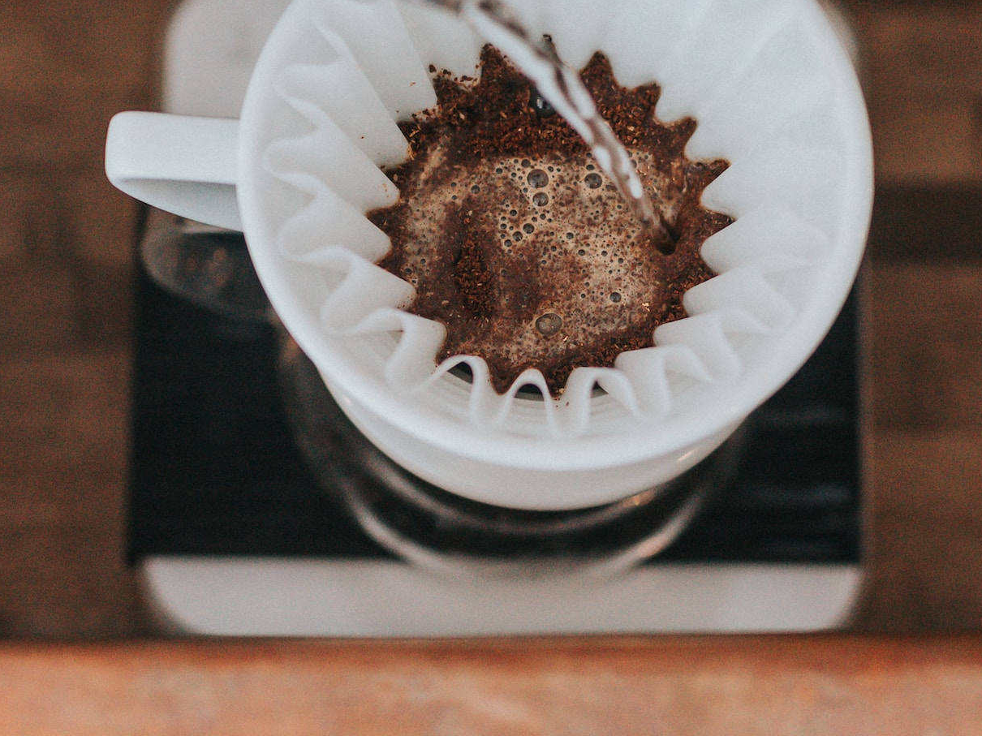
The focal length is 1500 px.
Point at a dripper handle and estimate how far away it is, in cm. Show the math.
Position in the image: (176, 163)
Opposite edges: (106, 131), (234, 191)
Size in pixels = √((234 − 106)² + (191 − 131)²) = 141 px
True size ≈ 2.4 cm
Distance = focal length × true size ÷ size in pixels = 1500 × 2.4 ÷ 141 = 25.5 cm
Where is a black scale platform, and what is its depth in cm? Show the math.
Position in the image: (284, 507)
Opposite edges: (135, 439), (857, 476)
Size in pixels = √((857 − 135)² + (476 − 439)²) = 723 px
True size ≈ 17.9 cm
Distance = focal length × true size ÷ size in pixels = 1500 × 17.9 ÷ 723 = 37.1 cm
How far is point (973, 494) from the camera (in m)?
0.455
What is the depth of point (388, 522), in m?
0.352
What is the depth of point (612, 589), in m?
0.350
